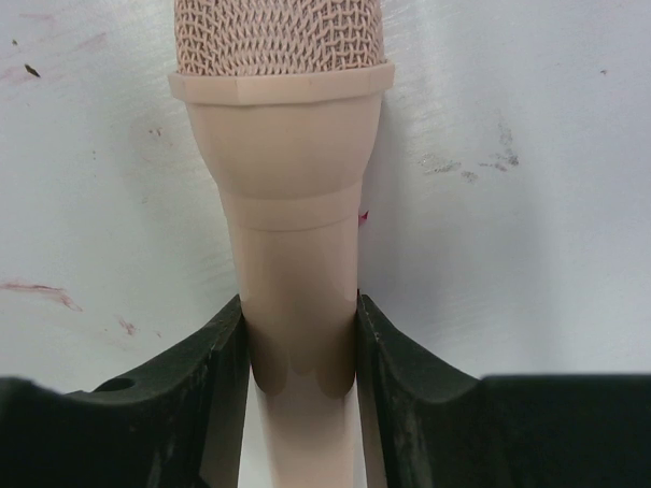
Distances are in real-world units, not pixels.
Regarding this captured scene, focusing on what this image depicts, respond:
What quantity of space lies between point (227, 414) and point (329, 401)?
43 mm

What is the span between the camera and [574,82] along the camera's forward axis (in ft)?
0.39

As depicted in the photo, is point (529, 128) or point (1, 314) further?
point (1, 314)

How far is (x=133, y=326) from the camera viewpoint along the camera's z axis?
0.522ft

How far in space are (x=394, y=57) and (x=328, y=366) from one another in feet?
0.30

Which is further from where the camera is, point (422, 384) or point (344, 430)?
point (344, 430)

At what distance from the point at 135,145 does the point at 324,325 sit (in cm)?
8.1

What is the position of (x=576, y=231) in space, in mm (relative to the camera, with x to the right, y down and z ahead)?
(82, -4, 138)

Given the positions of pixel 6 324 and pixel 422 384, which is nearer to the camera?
pixel 422 384

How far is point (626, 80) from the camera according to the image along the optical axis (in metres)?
0.12

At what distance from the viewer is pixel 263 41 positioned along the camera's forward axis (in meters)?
0.08

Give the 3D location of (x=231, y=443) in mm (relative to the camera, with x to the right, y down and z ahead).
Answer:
(-23, 49, 101)

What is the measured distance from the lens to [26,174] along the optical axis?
13.5 cm

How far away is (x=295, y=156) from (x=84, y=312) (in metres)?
0.12

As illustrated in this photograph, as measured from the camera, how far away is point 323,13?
0.08m

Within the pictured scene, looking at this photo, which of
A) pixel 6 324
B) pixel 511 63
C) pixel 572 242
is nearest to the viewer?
pixel 511 63

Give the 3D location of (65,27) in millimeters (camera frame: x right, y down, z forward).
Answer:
(-73, -61, 117)

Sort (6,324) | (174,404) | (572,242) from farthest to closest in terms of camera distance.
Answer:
(6,324)
(572,242)
(174,404)

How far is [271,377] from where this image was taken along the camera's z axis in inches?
4.96

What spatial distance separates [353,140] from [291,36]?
0.081ft

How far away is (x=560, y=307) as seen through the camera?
5.92 inches

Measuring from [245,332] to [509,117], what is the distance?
99 millimetres

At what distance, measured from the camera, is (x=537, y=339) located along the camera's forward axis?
0.16 meters
